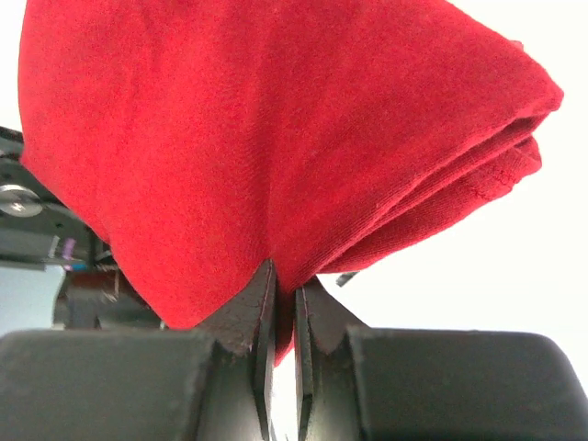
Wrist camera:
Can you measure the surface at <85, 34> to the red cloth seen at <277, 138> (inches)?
~4.7 in
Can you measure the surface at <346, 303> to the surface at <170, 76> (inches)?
~16.4 in
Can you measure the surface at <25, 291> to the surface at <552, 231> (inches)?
~20.0 in
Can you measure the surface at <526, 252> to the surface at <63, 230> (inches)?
~16.6 in
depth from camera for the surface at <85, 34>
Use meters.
~0.181 m
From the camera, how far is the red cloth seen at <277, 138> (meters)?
~0.150 m
